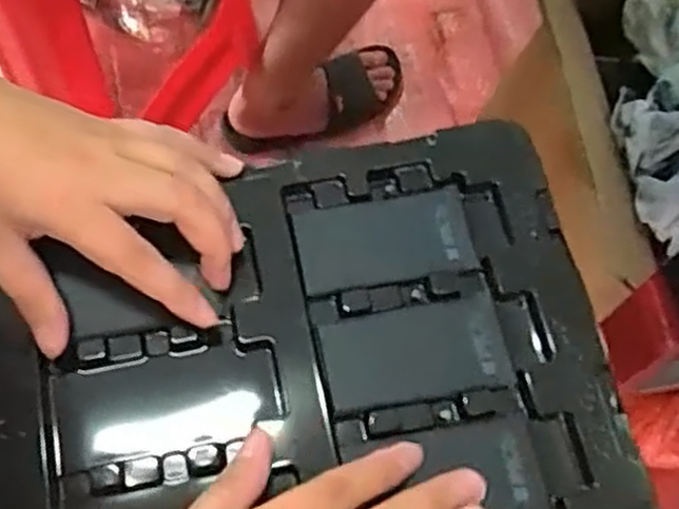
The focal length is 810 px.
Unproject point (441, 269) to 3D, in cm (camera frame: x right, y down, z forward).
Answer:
(4.8, 0.7, 39.0)

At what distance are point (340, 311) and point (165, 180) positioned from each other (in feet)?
0.328

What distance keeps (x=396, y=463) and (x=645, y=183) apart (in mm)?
458

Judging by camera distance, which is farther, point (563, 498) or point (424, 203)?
point (424, 203)

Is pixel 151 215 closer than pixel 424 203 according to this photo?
Yes

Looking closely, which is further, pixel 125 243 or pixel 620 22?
pixel 620 22

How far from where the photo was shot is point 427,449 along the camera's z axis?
0.358 m

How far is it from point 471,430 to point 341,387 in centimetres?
6.1

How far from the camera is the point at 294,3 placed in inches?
39.69

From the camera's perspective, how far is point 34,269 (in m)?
0.349

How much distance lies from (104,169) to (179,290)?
0.060 meters

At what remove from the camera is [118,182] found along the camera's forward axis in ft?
1.123

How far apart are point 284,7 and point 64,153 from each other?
717 millimetres

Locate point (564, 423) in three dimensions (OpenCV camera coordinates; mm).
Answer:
(99, 74, 361)

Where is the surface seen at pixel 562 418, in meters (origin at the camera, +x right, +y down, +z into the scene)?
(0.098, 0.073, 0.362)

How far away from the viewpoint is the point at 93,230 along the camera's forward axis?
0.337 m

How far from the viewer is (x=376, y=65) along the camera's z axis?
45.80 inches

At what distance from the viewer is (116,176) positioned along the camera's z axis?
0.343 m

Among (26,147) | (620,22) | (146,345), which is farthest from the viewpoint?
(620,22)

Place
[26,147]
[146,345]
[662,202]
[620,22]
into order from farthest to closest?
[620,22], [662,202], [146,345], [26,147]

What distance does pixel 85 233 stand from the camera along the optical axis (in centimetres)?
33.6

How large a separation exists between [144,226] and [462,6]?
2.961 ft

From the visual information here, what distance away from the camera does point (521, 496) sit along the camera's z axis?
35.1 cm
